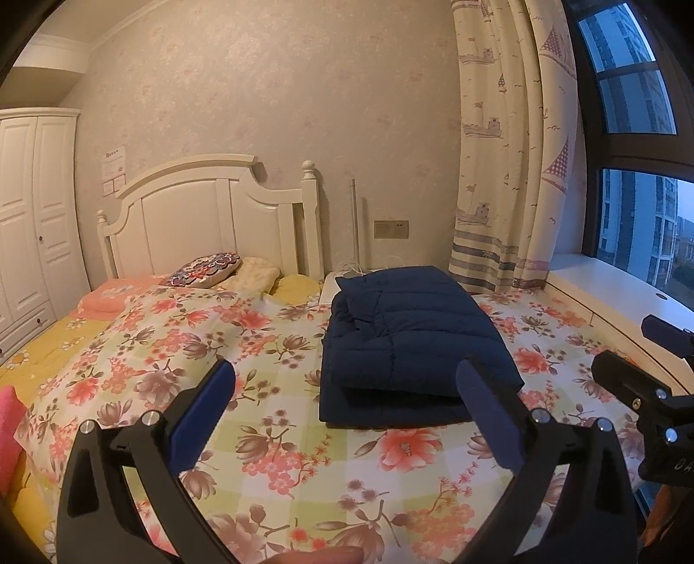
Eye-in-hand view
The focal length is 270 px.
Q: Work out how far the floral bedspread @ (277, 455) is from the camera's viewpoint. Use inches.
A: Close to 10.5 in.
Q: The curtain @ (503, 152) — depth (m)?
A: Depth: 0.807 m.
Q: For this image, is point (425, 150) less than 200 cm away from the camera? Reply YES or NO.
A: YES
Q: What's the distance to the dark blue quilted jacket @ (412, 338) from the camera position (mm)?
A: The dark blue quilted jacket @ (412, 338) sits about 303 mm away.
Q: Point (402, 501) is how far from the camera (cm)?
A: Maybe 20.4 cm.
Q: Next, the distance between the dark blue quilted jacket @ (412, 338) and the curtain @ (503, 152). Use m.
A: About 0.928 m, straight-line.
